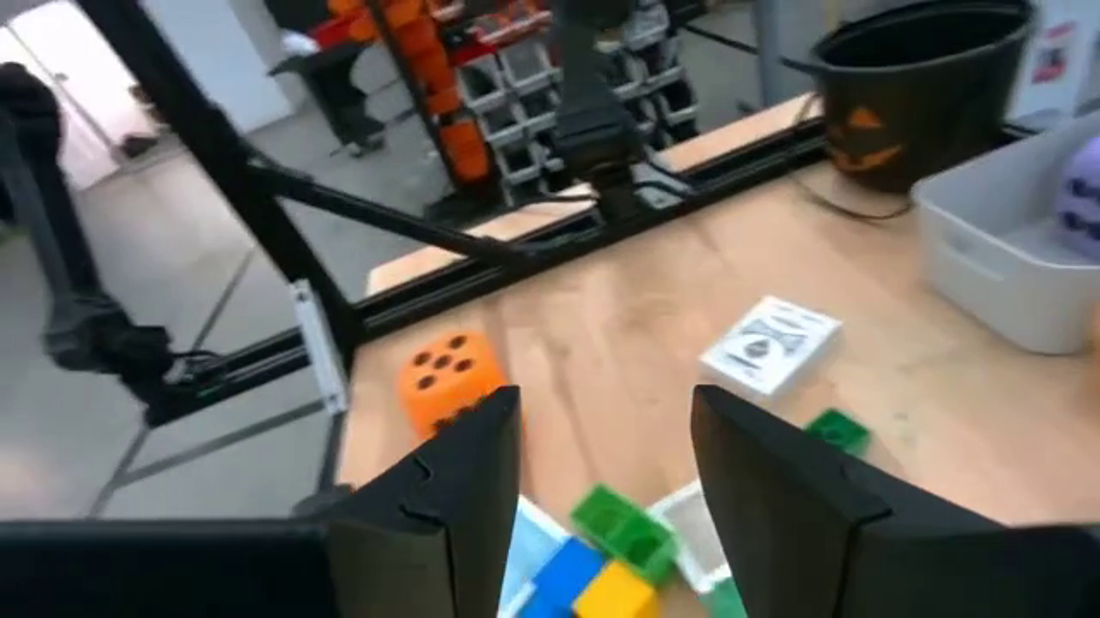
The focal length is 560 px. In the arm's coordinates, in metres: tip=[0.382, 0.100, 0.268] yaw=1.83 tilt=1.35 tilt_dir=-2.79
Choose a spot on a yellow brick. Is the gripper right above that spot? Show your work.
Yellow brick: pixel (621, 594)
Spot straight below the gripper: below the picture
Gap right in the picture ≈ -0.062 m
Gap up in the picture ≈ 0.087 m
Picture right, in the arm's axes = (cos(yaw), sin(yaw)) = (cos(1.83), sin(1.83)) = (-0.256, 0.967)
Picture up, in the arm's axes = (-sin(yaw), cos(yaw)) = (-0.967, -0.256)
Move = gap right × picture right + gap up × picture up = -0.062 × (-0.256, 0.967) + 0.087 × (-0.967, -0.256) = (-0.068, -0.082) m
Goal = tip + move = (0.382, 0.100) + (-0.068, -0.082) = (0.314, 0.018) m
Distance to move = √((-0.068)² + (-0.082)²) = 0.107 m
Lined up (within 0.02 m)? 0.107 ≥ 0.02, so no
